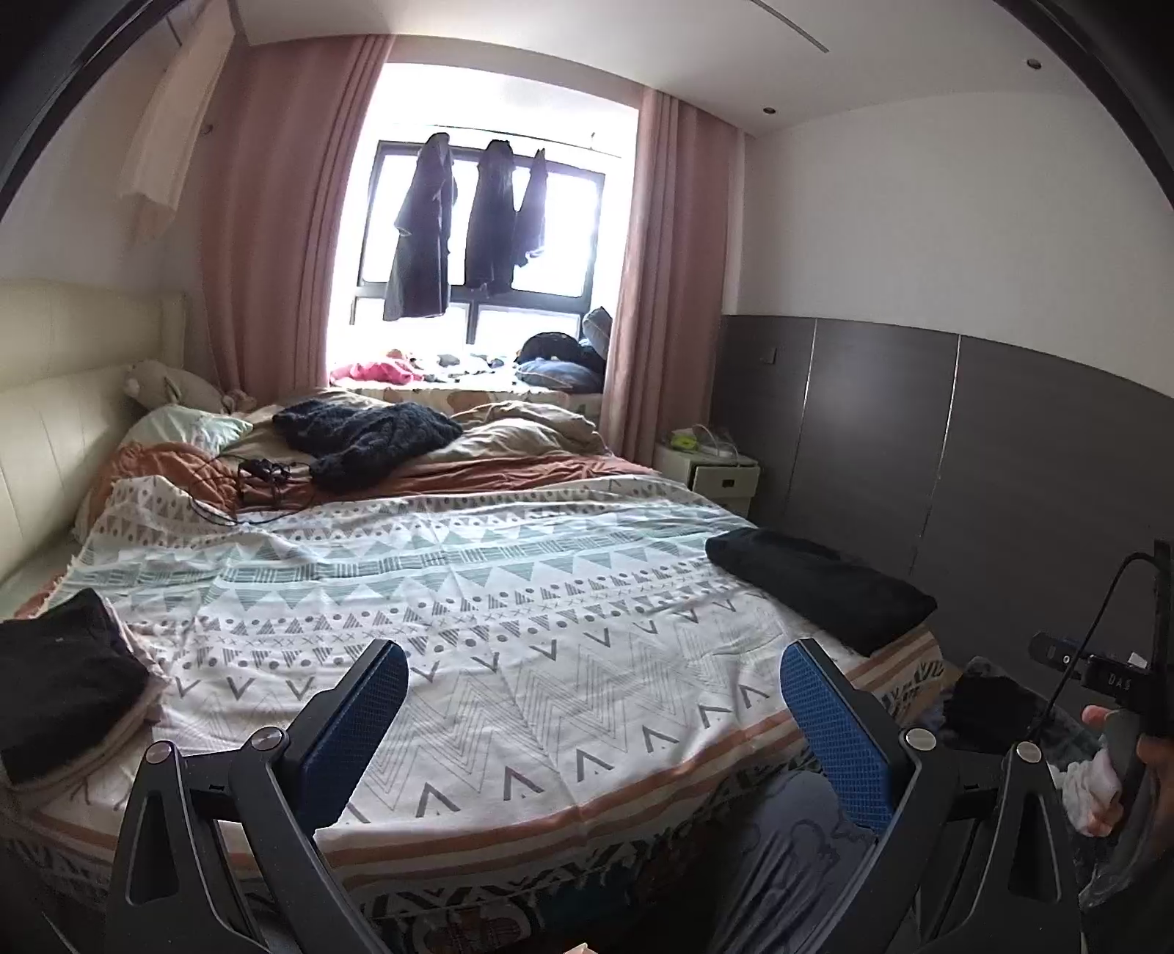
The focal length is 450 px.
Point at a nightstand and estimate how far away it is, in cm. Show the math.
Position in the image: (727, 481)
Endpoints: (653, 456), (755, 490)
Size in pixels = √((755 − 653)² + (490 − 456)²) = 108 px
Physical size ≈ 51.7 cm
Depth = focal length × physical size ÷ size in pixels = 450 × 51.7 ÷ 108 = 215.4 cm
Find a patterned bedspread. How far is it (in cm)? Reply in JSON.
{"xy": [593, 687], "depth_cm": 51.8}
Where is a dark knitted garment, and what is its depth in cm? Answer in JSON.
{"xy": [356, 445], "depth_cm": 104.0}
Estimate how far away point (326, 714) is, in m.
0.077
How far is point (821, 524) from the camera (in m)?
1.819
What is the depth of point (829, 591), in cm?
69.4
